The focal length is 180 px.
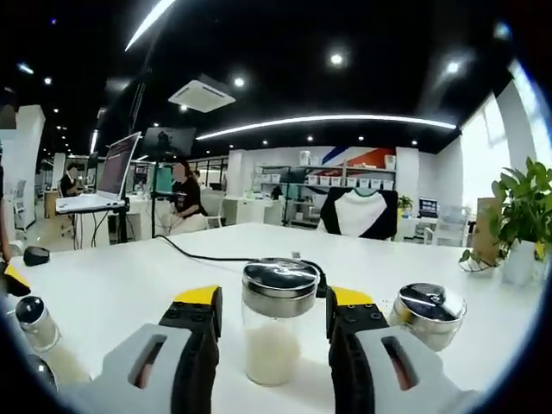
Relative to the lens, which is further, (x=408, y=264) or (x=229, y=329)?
(x=408, y=264)

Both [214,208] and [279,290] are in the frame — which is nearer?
[279,290]

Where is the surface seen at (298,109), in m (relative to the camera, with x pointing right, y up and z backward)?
(0.562, 2.216, -3.714)

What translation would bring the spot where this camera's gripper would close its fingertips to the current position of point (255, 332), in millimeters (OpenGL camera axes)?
(-25, -35, 19)

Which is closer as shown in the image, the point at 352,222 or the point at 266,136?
the point at 352,222

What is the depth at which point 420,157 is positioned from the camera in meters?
3.609

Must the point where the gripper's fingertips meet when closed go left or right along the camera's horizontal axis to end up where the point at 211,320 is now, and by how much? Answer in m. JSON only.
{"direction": "left", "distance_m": 0.038}

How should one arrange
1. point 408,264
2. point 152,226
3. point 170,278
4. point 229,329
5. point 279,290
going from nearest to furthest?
point 279,290 < point 229,329 < point 170,278 < point 408,264 < point 152,226

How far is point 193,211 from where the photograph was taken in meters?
1.964

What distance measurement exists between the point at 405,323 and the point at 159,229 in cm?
218.1

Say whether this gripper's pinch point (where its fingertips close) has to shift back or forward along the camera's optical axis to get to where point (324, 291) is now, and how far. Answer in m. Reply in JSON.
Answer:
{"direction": "forward", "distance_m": 0.156}

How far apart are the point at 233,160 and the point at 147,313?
5.679m

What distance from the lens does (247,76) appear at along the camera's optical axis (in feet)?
8.279

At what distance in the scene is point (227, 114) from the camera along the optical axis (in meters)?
4.027

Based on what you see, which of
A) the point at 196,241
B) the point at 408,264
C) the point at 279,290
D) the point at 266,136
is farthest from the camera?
the point at 266,136

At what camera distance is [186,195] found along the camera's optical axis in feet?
6.250

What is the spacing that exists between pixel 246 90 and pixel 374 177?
3.730 metres

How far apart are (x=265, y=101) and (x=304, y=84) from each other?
40.91 inches

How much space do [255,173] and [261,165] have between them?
335 mm

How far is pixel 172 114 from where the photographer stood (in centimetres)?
359.3

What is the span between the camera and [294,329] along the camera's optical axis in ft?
0.346

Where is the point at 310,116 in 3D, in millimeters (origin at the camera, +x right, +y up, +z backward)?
(746, 1880, -3417)

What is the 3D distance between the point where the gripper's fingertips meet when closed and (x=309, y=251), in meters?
0.474

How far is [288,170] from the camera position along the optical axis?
12.347 ft

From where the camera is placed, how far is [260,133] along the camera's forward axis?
5317 millimetres

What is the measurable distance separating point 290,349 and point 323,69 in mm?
3187

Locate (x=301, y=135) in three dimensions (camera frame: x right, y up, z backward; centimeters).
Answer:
(83.3, 218.2, -524.3)
